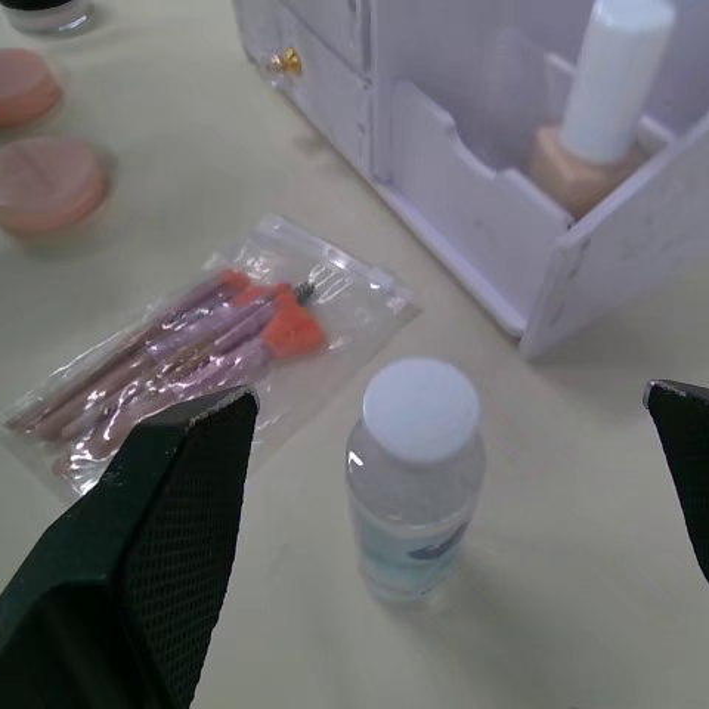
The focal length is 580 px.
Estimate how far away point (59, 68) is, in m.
0.346
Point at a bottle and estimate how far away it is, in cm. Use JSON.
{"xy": [417, 449], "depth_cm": 10.4}
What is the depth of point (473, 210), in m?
0.224
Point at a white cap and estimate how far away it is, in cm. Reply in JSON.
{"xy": [629, 30], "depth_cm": 15.6}
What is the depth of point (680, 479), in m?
0.092
